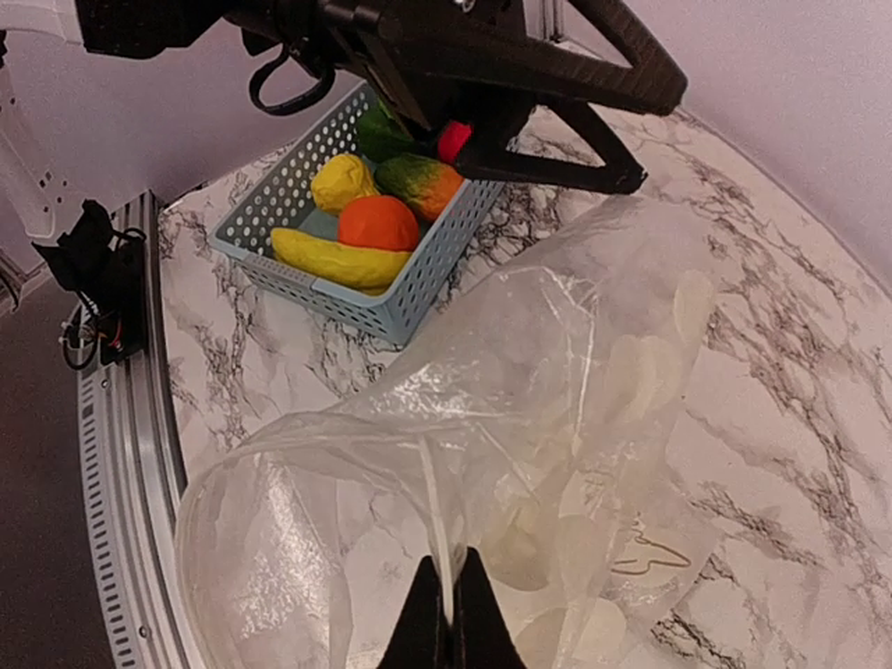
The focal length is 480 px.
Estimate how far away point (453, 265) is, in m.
0.451
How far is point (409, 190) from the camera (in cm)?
45.8
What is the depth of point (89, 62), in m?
0.464
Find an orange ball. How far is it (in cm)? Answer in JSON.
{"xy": [377, 222], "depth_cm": 41.1}
